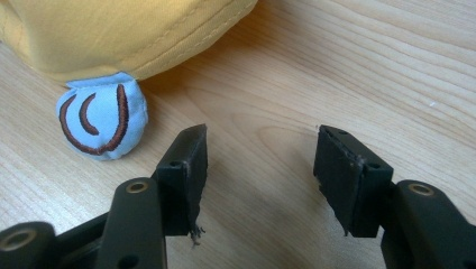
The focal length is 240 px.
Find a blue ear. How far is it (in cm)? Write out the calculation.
Pixel: (101, 109)
Edges: (62, 125), (146, 110)
Size in the image = sqrt((146 - 62)^2 + (125 - 110)^2) = 85 px
Physical size: about 3.6 cm
Distance = focal length * physical size / size in the image = 240 * 3.6 / 85 = 10.2 cm
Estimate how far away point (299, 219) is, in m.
0.100
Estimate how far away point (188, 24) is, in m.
0.087
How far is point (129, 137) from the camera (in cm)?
10.4
